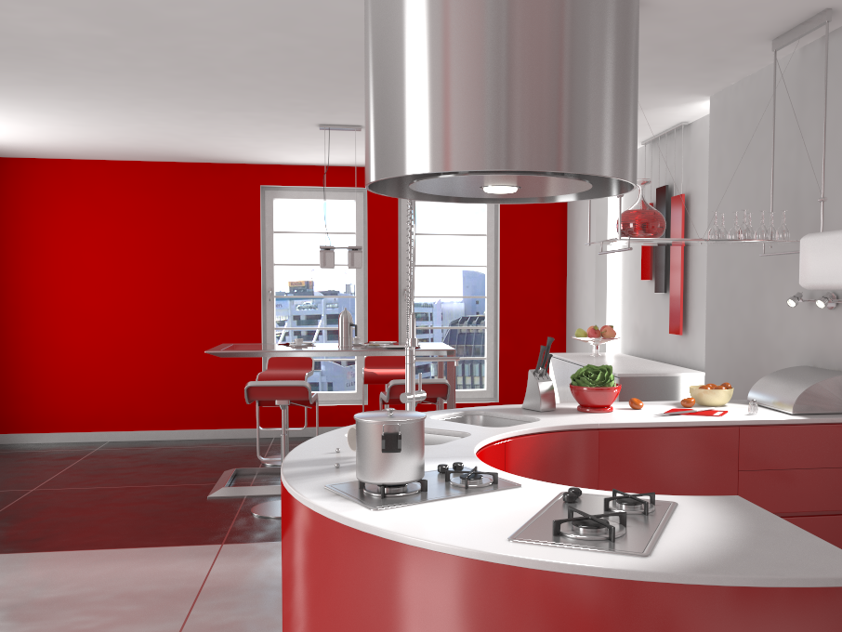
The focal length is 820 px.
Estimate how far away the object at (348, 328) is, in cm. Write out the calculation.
Edges: (347, 308), (347, 349)
Physical size ~ 30.1 cm
Size in pixels = 349 - 308 = 41 px
Distance = focal length * physical size / size in pixels = 820 * 30.1 / 41 = 602.0 cm
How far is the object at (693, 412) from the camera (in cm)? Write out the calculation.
Edges: (660, 413), (725, 414)
Physical size ~ 28.6 cm
Size in pixels = sqrt((725 - 660)**2 + (414 - 413)**2) = 65 px
Distance = focal length * physical size / size in pixels = 820 * 28.6 / 65 = 360.8 cm
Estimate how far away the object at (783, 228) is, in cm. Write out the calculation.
Edges: (782, 212), (786, 241)
Physical size ~ 13.0 cm
Size in pixels = sqrt((786 - 782)**2 + (241 - 212)**2) = 29 px
Distance = focal length * physical size / size in pixels = 820 * 13.0 / 29 = 367.6 cm
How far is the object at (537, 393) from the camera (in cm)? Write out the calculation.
Edges: (533, 369), (534, 410)
Physical size ~ 18.5 cm
Size in pixels = sqrt((534 - 533)**2 + (410 - 369)**2) = 41 px
Distance = focal length * physical size / size in pixels = 820 * 18.5 / 41 = 370.0 cm
